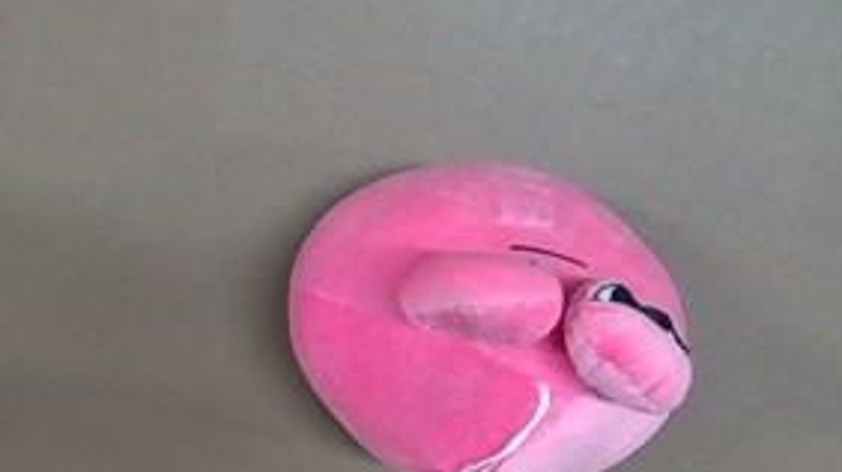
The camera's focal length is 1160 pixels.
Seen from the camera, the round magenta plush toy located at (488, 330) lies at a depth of 43.3 centimeters.
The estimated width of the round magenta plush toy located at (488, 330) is 17.0 centimeters.
